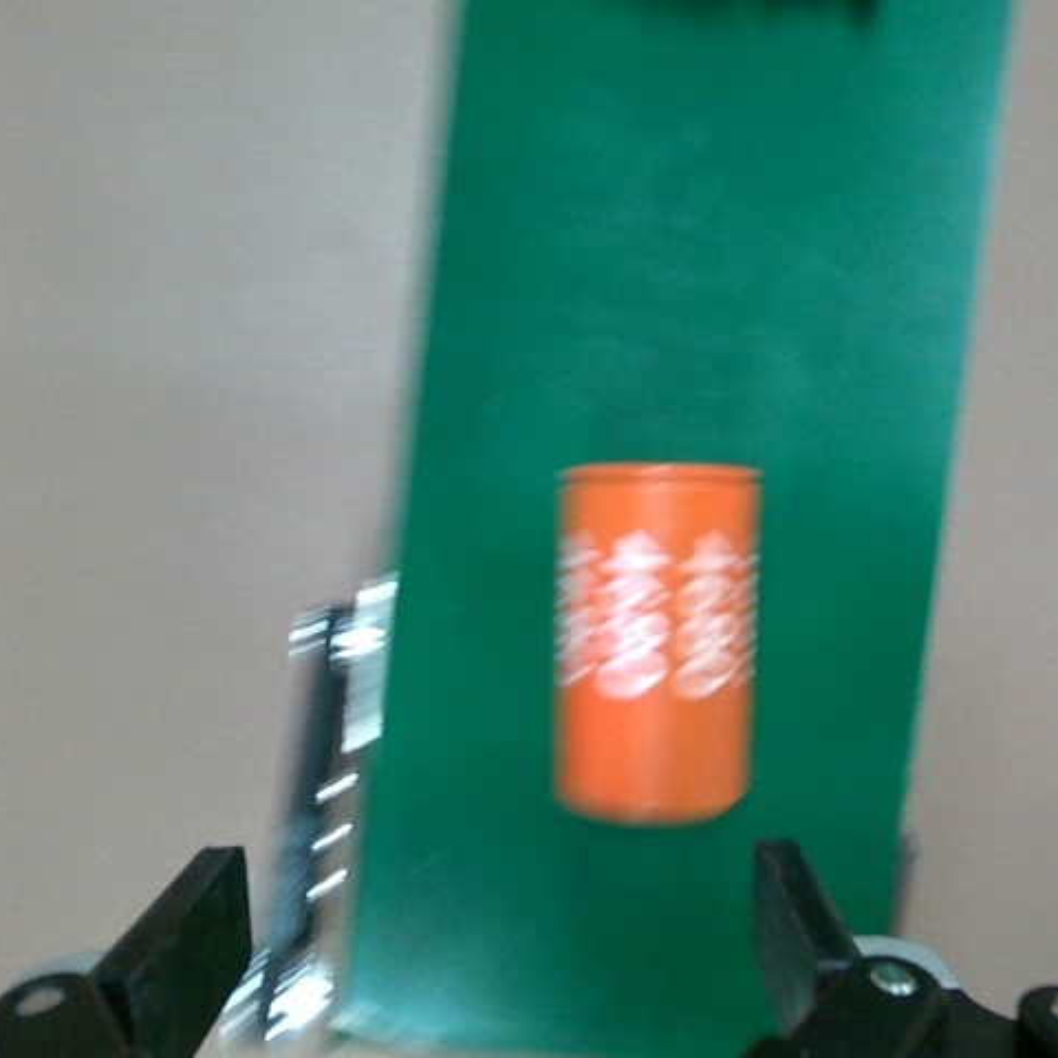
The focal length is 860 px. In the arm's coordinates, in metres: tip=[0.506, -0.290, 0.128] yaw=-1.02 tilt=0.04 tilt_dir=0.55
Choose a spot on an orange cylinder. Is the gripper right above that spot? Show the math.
Orange cylinder: pixel (655, 638)
Spot straight below the gripper: (523, 753)
Gap right in the image ~ 0.035 m
Gap up in the image ~ 0.034 m
Image right, in the arm's axes = (cos(yaw), sin(yaw)) = (cos(-1.02), sin(-1.02)) = (0.523, -0.852)
Image up, in the arm's axes = (-sin(yaw), cos(yaw)) = (0.852, 0.523)
Move = gap right * image right + gap up * image up = 0.035 * (0.523, -0.852) + 0.034 * (0.852, 0.523) = (0.047, -0.012) m
Goal = tip + move = (0.506, -0.290) + (0.047, -0.012) = (0.553, -0.302) m
Distance to move = sqrt(0.047**2 + (-0.012)**2) = 0.049 m
Lined up (within 0.02 m)? 0.049 >= 0.02, so no
